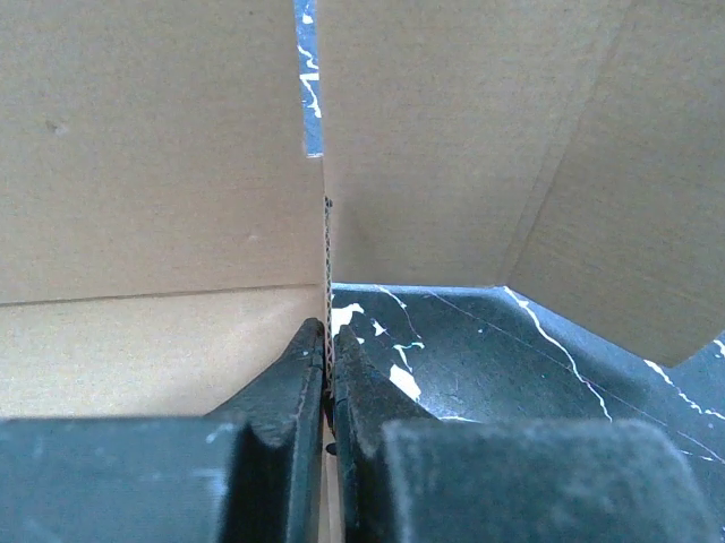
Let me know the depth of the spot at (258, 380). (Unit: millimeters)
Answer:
98
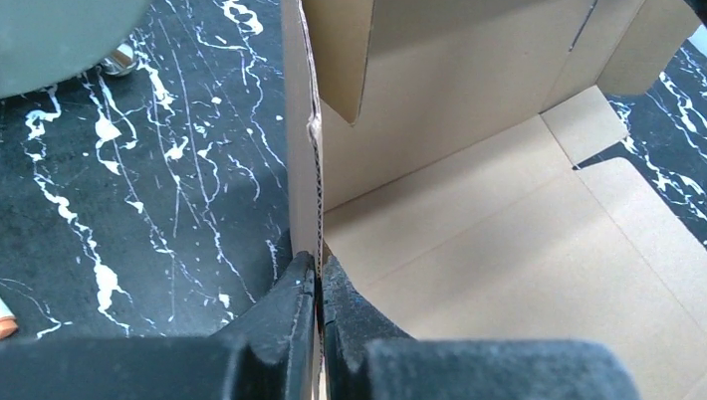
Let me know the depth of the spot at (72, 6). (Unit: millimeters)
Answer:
226
